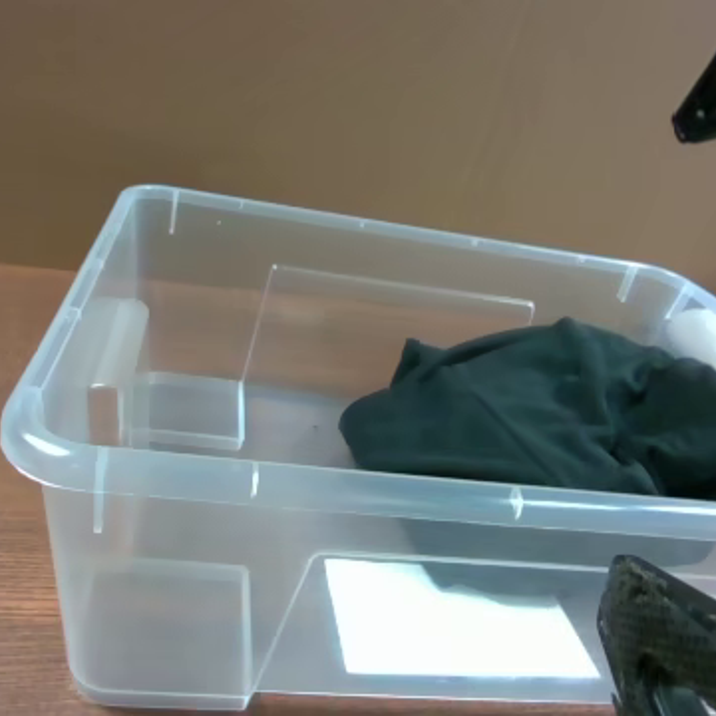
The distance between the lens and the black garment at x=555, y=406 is 36.7 centimeters.
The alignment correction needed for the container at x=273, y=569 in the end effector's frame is 0.7 centimeters to the left and 8.5 centimeters down.
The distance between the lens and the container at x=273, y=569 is 21.5 centimeters.
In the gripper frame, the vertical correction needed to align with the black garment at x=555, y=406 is 11.4 centimeters down.
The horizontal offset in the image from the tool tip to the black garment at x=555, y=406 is 14.8 centimeters to the right.
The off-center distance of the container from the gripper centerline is 0.7 centimeters to the left.
